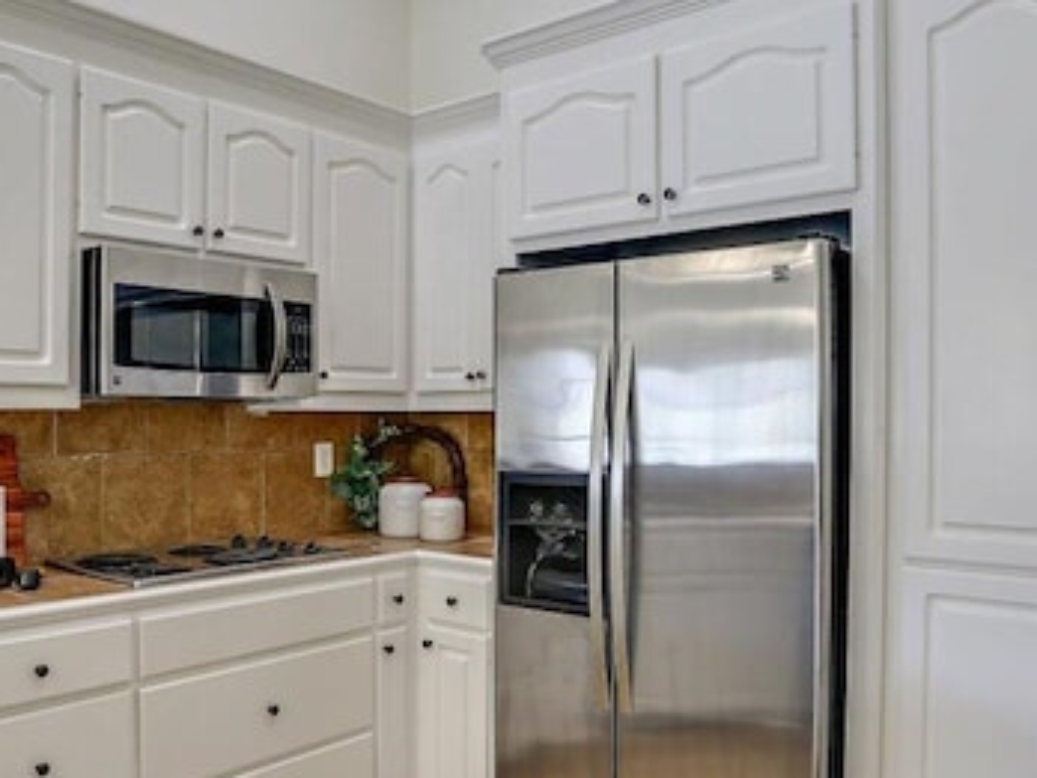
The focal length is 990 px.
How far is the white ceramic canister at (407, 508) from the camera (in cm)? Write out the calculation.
Opposite edges: (404, 478), (404, 538)
Real span: about 21.0 cm
Span in pixels = 538 - 478 = 60 px
Distance from the camera = focal length * real span / span in pixels = 990 * 21.0 / 60 = 346.5 cm
